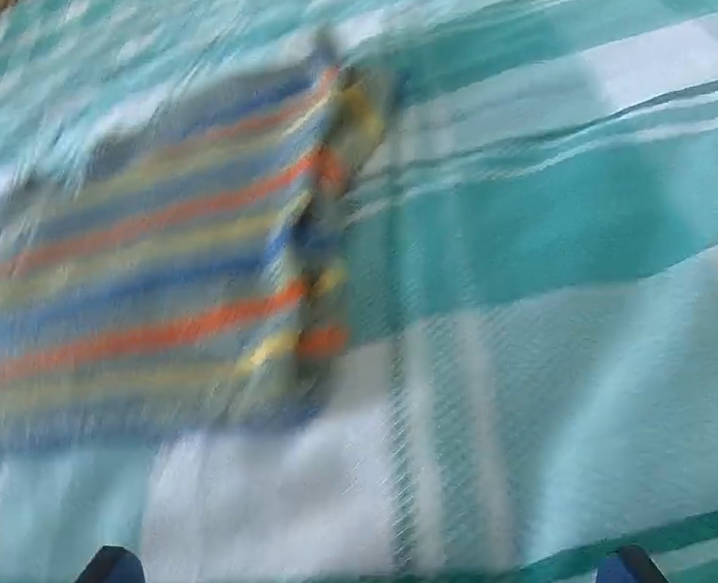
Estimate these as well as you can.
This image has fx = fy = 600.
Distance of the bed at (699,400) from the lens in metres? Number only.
0.13

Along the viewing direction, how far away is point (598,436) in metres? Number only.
0.13

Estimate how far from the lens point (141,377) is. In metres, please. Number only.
0.19

